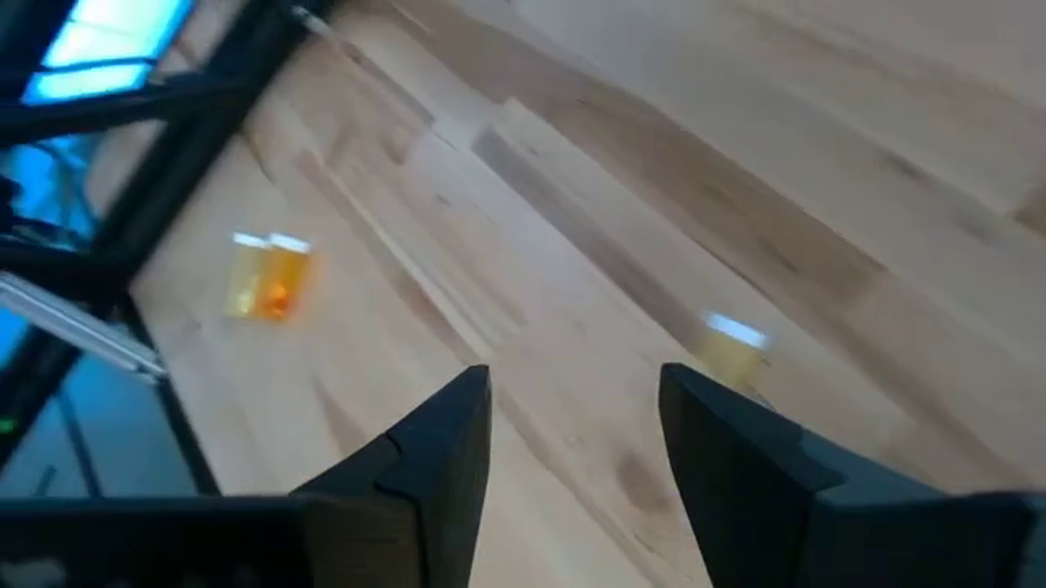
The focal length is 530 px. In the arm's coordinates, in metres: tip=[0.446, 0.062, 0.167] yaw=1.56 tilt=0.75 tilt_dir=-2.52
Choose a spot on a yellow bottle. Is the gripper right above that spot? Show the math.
Yellow bottle: pixel (731, 347)
Spot straight below the gripper: (725, 403)
Offset right in the picture ≈ 0.006 m
Offset up in the picture ≈ 0.026 m
Picture right, in the arm's axes = (cos(yaw), sin(yaw)) = (cos(1.56), sin(1.56)) = (0.011, 1.000)
Picture up, in the arm's axes = (-sin(yaw), cos(yaw)) = (-1.000, 0.011)
Move = offset right · picture right + offset up · picture up = 0.006 · (0.011, 1.000) + 0.026 · (-1.000, 0.011) = (-0.026, 0.006) m
Goal = tip + move = (0.446, 0.062) + (-0.026, 0.006) = (0.420, 0.068) m
Distance to move = √((-0.026)² + 0.006²) = 0.027 m
Lined up (within 0.02 m)? 0.027 ≥ 0.02, so no
